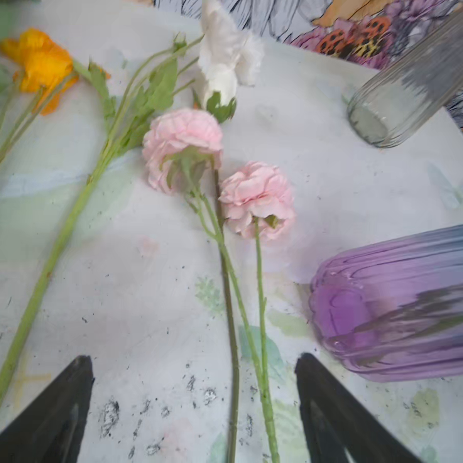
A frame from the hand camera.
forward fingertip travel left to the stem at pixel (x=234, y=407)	5 centimeters
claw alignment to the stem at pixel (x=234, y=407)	Right: 3 centimeters; down: 11 centimeters
